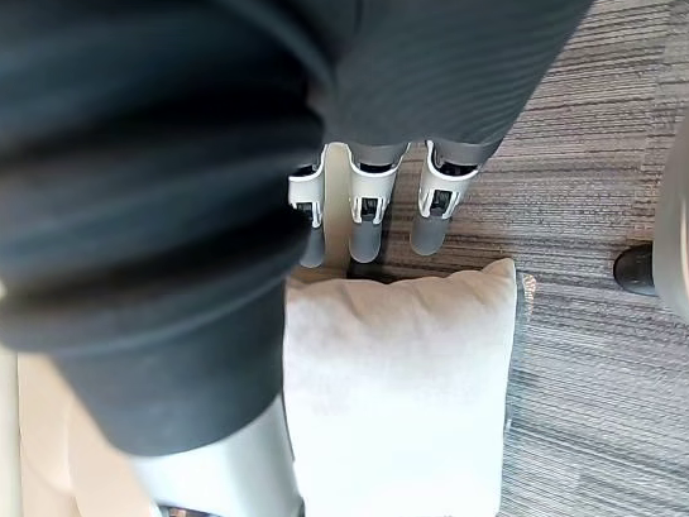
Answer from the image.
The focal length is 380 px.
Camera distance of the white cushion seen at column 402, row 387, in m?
0.461
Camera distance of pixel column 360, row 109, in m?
0.081
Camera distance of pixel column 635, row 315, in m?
0.493
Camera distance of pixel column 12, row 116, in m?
0.043
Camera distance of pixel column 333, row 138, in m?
0.088
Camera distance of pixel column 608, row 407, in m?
0.506
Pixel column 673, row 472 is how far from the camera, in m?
0.466
